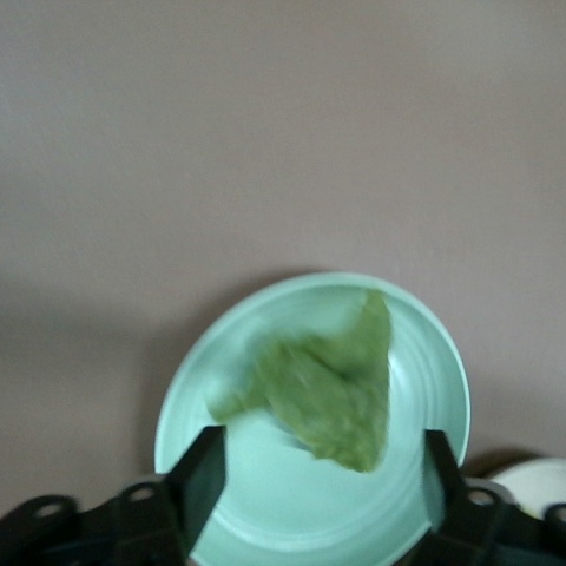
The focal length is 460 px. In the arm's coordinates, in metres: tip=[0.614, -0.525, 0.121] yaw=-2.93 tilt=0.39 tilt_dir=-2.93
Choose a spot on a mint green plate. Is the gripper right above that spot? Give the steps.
Mint green plate: pixel (290, 509)
Where the gripper would land: (264, 383)
Gap right in the picture ~ 0.014 m
Gap up in the picture ~ -0.086 m
Picture right, in the arm's axes = (cos(yaw), sin(yaw)) = (cos(-2.93), sin(-2.93)) = (-0.978, -0.210)
Picture up, in the arm's axes = (-sin(yaw), cos(yaw)) = (0.210, -0.978)
Move = gap right * picture right + gap up * picture up = 0.014 * (-0.978, -0.210) + (-0.086) * (0.210, -0.978) = (-0.032, 0.081) m
Goal = tip + move = (0.614, -0.525) + (-0.032, 0.081) = (0.582, -0.444) m
Length of the move = sqrt((-0.032)**2 + 0.081**2) = 0.087 m
Lined up (within 0.02 m)? 0.087 >= 0.02, so no
